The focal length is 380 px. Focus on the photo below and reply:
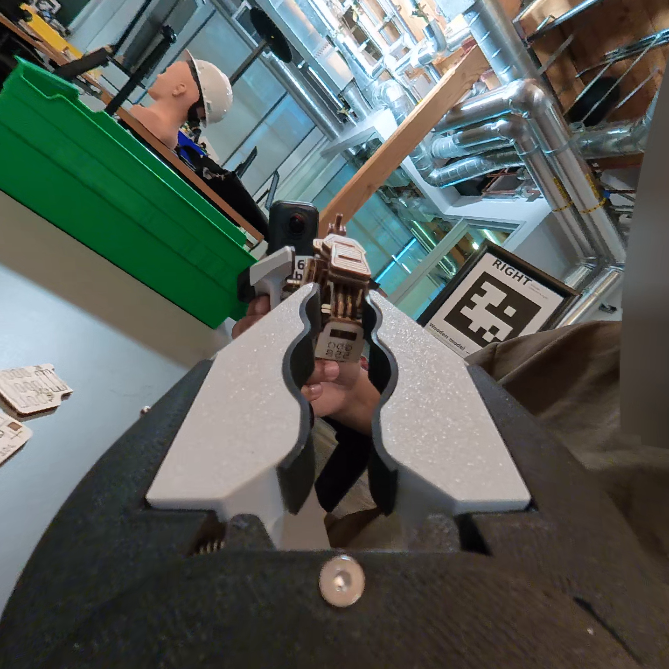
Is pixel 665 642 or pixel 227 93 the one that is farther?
pixel 227 93

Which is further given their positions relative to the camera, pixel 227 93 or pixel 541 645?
pixel 227 93

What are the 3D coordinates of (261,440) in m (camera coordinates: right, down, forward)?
(-0.014, 0.021, 0.076)

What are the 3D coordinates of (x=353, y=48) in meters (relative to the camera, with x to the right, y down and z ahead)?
(0.217, -3.074, 3.963)

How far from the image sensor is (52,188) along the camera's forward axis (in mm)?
353

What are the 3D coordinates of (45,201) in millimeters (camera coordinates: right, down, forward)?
(-267, -124, 357)

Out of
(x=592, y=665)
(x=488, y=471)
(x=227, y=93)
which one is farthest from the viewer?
(x=227, y=93)

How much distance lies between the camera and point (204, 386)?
88 mm

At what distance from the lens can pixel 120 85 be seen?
4574 mm

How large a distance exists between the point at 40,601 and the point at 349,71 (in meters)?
5.682

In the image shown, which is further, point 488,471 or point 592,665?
point 488,471

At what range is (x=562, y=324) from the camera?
8.330 ft

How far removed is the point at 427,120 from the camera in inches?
110.08

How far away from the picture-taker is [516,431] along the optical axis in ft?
0.248

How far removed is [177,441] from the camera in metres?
0.076

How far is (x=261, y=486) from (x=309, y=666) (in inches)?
1.10

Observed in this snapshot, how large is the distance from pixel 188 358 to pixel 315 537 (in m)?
0.190

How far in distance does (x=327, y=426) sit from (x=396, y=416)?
1.347 feet

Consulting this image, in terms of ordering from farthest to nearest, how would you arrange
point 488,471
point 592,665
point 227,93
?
1. point 227,93
2. point 488,471
3. point 592,665

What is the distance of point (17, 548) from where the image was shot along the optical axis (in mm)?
137

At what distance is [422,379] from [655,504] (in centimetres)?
23.7

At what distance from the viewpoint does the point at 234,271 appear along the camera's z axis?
43.8cm

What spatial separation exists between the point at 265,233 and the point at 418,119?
1.835m
